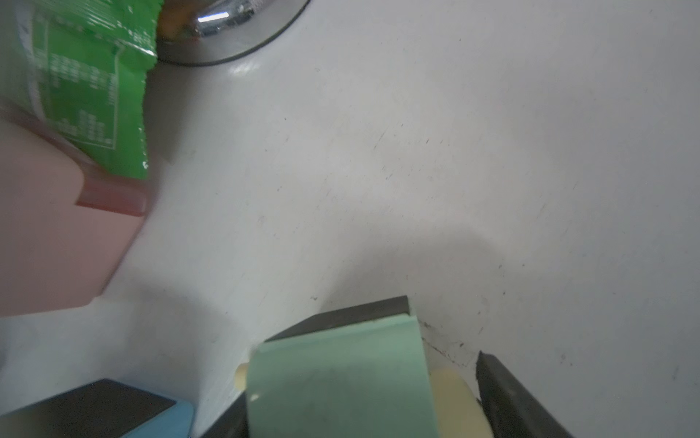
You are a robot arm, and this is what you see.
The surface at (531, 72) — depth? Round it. About 15 centimetres from the camera.
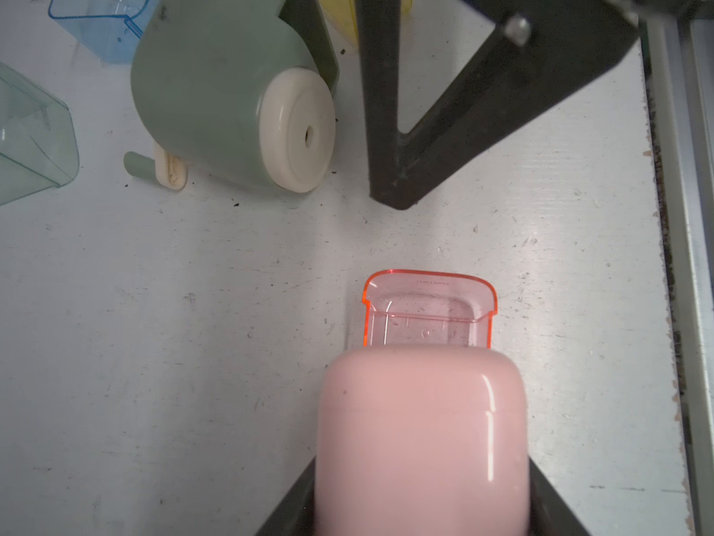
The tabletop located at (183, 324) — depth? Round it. About 17 centimetres from the camera.
